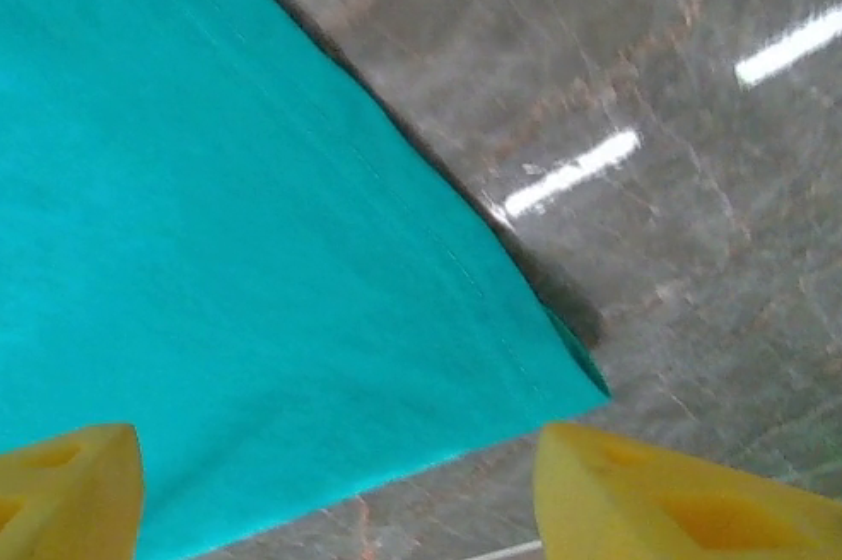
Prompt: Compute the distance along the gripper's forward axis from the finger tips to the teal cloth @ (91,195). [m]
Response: 0.099

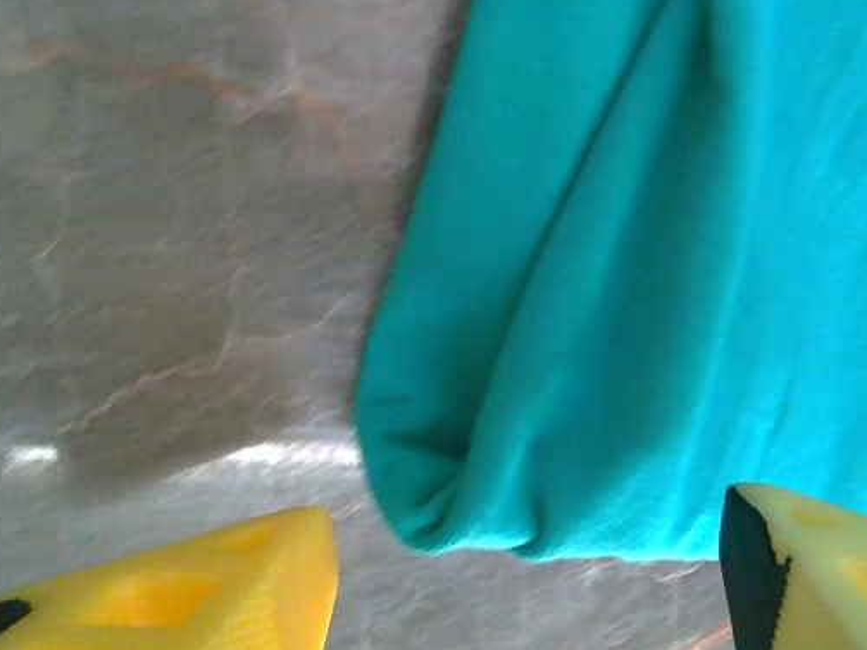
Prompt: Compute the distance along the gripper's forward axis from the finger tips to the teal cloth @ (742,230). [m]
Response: 0.030

